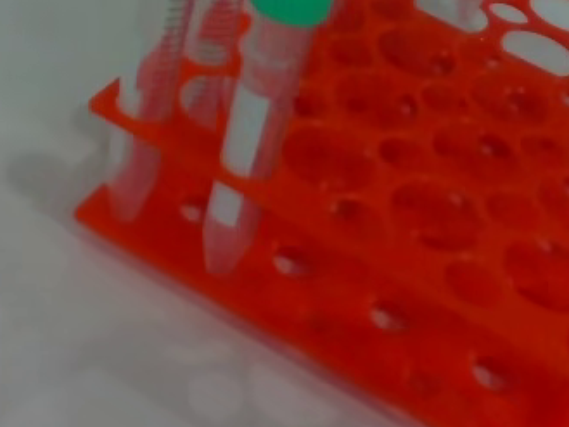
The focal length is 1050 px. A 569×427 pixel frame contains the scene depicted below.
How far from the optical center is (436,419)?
31.1 centimetres

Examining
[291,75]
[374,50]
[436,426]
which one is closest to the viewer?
[291,75]

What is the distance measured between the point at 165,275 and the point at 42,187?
0.173ft

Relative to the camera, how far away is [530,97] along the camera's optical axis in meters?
0.38

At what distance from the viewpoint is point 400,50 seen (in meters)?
0.38

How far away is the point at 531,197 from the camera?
324 mm

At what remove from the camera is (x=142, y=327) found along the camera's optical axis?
1.048ft

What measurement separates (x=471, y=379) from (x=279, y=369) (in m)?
0.06

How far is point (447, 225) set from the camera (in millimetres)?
314

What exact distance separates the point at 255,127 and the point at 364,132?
2.01 inches

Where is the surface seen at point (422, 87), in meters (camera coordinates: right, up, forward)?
(0.047, 0.043, 0.355)

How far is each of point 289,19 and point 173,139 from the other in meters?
0.06

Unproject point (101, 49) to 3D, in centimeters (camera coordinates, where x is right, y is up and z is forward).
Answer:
(-7.2, 6.4, 40.9)

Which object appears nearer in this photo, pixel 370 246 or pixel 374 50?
pixel 370 246

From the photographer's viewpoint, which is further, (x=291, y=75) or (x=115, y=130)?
(x=115, y=130)

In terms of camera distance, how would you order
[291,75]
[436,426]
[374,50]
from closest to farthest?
[291,75] < [436,426] < [374,50]

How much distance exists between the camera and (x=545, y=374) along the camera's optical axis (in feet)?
1.06

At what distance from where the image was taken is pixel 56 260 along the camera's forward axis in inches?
12.97

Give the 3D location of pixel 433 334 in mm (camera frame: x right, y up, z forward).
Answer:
(46, -38, 331)

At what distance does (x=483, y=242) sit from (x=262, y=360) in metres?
0.08

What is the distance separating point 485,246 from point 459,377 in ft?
0.15

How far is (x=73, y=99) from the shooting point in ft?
1.26

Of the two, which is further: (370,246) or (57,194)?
(57,194)
